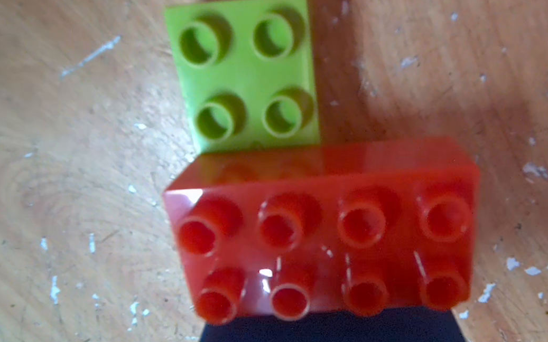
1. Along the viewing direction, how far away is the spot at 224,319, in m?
I'd say 0.080 metres.
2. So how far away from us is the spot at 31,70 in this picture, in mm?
Estimated at 116 millimetres.
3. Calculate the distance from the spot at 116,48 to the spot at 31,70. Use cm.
Somewhere around 2.7 centimetres.
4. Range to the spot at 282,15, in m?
About 0.078 metres from the camera.
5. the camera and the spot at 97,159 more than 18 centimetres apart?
no
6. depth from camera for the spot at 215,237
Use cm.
Looks like 7.6 centimetres.
